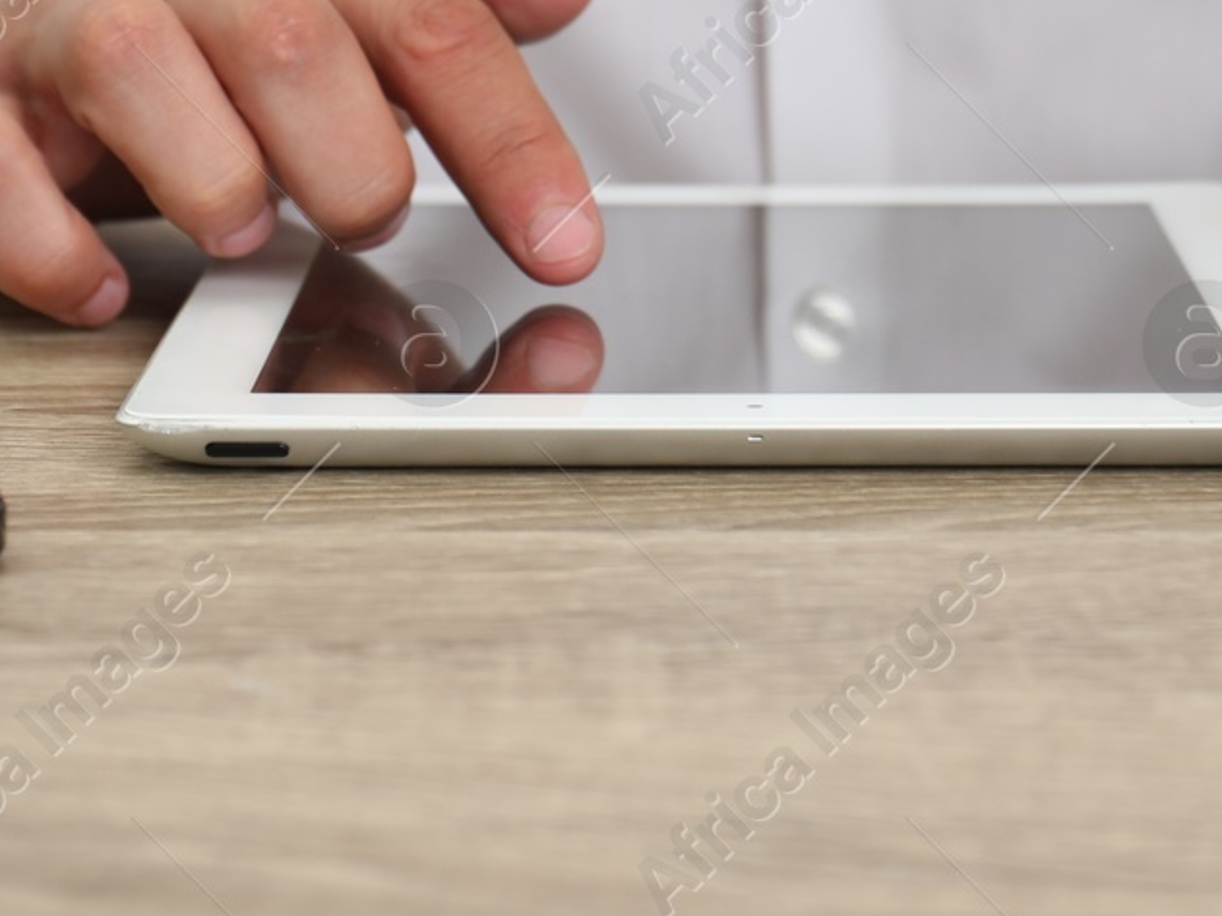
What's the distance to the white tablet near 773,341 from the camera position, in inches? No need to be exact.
23 inches

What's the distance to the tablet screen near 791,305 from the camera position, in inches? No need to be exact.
24 inches

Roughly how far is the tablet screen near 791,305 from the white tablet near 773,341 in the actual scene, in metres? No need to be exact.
0.02 metres

